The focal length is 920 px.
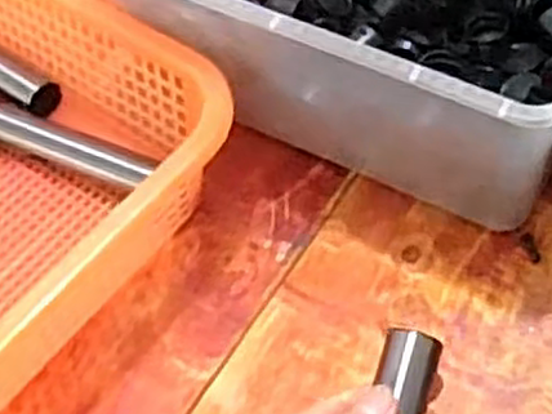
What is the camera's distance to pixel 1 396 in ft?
1.615

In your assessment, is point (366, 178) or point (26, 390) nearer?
point (26, 390)

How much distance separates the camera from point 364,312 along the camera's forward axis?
50.7 centimetres

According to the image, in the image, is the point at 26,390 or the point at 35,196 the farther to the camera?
the point at 35,196

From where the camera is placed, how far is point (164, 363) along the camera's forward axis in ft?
1.667

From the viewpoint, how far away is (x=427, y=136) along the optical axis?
47.7 centimetres

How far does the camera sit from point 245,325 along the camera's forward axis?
0.514 m

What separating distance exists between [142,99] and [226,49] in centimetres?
7.5

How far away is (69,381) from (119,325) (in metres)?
0.038

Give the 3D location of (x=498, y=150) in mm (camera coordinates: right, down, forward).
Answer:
(111, -28, 444)

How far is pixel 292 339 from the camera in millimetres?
506

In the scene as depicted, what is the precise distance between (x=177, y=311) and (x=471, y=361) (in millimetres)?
164

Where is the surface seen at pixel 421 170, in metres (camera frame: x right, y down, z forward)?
(0.083, -0.020, 0.511)

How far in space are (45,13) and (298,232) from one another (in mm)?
209

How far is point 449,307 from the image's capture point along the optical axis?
0.500 metres

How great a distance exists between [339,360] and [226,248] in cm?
9.7

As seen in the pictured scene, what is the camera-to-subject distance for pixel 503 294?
49.8 cm

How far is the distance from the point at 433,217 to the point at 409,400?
0.517ft

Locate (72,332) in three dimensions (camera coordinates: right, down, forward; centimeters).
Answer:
(-10.6, 6.5, 51.1)

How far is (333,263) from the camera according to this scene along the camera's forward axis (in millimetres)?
526
